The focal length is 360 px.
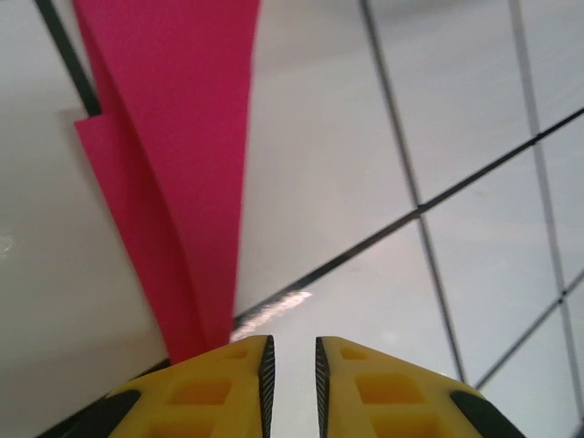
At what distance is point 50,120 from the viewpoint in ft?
0.280

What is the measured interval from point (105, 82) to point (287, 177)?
58 millimetres

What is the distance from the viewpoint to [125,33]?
0.298 feet

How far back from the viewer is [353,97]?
0.130m

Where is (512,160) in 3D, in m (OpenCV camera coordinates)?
(0.114, -0.031, 0.183)

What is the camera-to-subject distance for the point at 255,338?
86 millimetres

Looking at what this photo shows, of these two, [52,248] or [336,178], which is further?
[336,178]

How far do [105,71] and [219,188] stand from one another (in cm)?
4.1

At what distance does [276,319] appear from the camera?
11.9 cm

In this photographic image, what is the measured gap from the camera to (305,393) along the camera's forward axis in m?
0.127

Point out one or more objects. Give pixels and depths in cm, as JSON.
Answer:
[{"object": "paper", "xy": [183, 137], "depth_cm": 10.0}]

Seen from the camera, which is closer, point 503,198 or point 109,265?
point 109,265

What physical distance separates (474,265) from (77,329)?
0.165 meters

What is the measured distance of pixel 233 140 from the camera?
10.7cm

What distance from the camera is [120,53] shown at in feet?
0.297

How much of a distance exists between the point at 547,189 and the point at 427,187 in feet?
0.334

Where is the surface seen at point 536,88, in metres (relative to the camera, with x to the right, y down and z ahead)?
(0.131, -0.071, 0.191)
